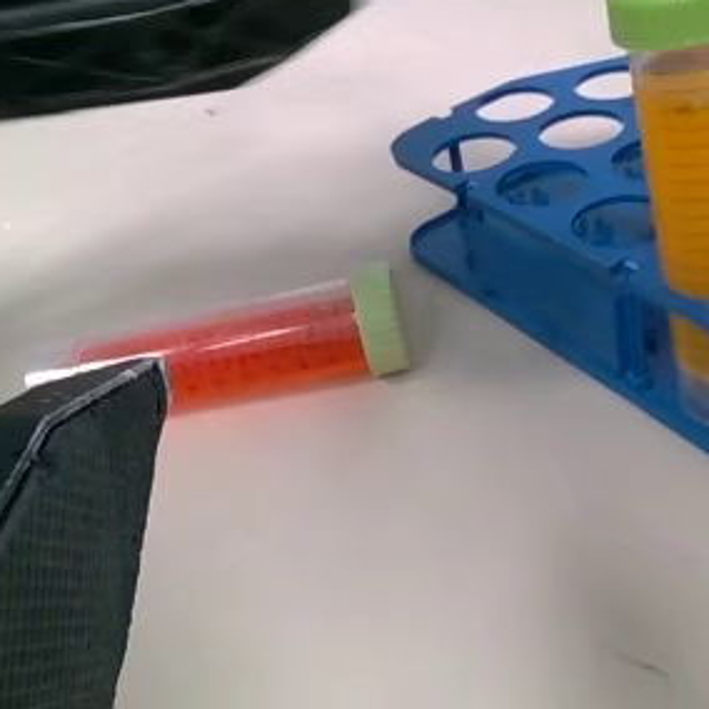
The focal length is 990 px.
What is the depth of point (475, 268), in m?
0.326
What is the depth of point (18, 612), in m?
0.066
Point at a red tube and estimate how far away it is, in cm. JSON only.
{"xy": [238, 353], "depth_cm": 29.1}
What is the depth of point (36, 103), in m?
0.199
